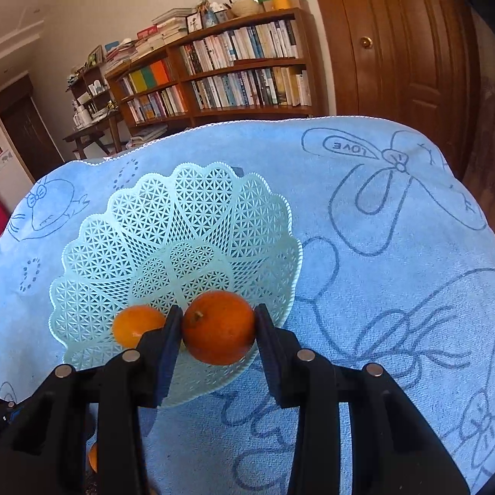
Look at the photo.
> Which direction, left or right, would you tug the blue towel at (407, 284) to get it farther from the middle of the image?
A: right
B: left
A
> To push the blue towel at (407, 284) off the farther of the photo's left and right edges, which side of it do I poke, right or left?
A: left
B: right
B
